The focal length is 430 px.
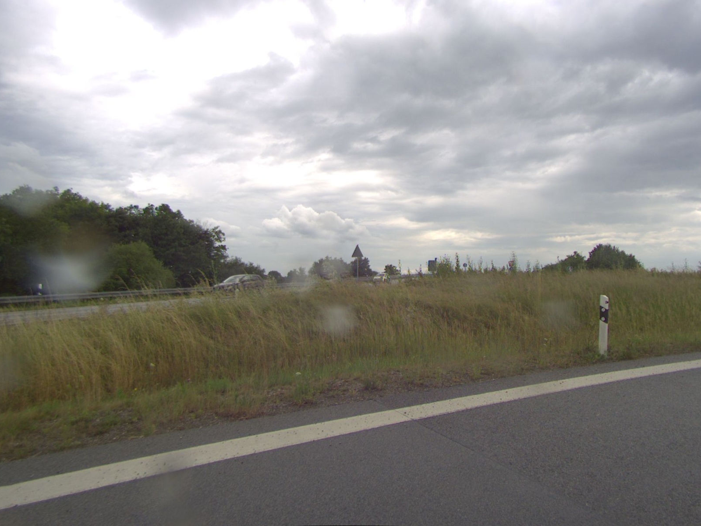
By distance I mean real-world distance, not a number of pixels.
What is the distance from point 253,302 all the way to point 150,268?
41.1 metres

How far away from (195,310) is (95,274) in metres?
39.2

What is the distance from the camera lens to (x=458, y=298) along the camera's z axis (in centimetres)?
1263

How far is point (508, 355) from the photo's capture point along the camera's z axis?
24.5 feet

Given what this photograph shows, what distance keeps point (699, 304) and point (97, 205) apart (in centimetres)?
7879

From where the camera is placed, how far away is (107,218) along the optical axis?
70.7 meters

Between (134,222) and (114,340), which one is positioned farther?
(134,222)

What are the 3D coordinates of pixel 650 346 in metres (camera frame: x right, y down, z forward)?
(5.60, 1.50, 8.06)

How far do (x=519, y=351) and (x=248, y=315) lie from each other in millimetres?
5349

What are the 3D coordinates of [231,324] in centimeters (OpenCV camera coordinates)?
(-250, 124, 906)

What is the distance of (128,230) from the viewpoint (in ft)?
229

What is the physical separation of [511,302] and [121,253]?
41830mm

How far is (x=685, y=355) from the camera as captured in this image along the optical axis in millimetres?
7186

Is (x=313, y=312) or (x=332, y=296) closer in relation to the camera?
(x=313, y=312)

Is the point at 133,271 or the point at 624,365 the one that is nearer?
the point at 624,365

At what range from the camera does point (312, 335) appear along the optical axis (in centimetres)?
924

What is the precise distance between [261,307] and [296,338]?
6.52ft

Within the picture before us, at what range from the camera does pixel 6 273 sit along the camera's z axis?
1250 inches

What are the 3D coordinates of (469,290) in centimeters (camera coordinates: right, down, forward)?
(357, 80, 1299)

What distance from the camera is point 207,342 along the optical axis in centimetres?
825

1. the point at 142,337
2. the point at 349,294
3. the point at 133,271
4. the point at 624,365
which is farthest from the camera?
the point at 133,271

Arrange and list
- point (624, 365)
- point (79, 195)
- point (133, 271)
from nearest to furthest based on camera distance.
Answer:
point (624, 365)
point (133, 271)
point (79, 195)

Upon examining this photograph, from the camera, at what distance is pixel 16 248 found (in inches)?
1304
